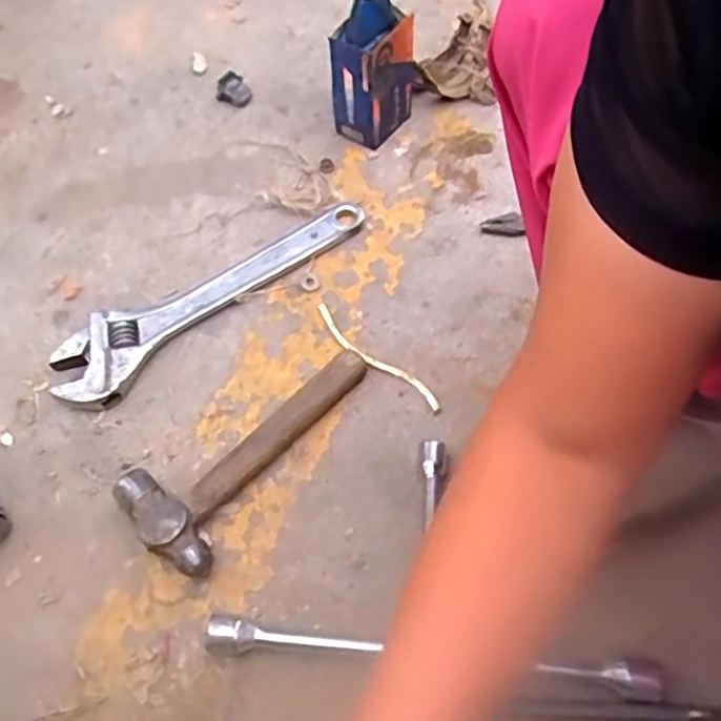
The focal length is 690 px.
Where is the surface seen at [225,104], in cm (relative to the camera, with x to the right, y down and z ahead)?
(-16.6, -31.5, 84.8)

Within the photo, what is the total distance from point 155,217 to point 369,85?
27.8 centimetres

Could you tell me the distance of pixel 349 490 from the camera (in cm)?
61.5

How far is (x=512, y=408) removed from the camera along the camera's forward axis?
337 mm

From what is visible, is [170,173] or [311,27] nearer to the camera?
[170,173]

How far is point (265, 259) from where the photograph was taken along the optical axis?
72.6cm

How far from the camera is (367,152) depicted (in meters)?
0.81

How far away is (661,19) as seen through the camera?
0.751 ft

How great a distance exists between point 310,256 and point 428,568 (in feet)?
1.53

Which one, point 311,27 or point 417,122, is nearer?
point 417,122

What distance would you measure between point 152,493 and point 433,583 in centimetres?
34.4

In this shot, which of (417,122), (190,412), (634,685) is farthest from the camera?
(417,122)

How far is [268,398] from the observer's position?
0.66 metres

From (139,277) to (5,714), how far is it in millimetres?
420

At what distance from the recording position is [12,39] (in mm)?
947

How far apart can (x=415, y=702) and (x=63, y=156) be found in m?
0.77

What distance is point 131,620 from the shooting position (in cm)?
56.3

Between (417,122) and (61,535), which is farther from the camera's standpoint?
(417,122)

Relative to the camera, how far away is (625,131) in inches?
10.31

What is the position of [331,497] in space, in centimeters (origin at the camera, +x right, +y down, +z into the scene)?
(-2.6, 12.2, 61.3)

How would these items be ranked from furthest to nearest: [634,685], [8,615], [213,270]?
[213,270] → [8,615] → [634,685]

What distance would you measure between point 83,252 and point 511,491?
0.61 metres

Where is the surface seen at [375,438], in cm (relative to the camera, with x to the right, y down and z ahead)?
(1.4, 7.3, 63.9)
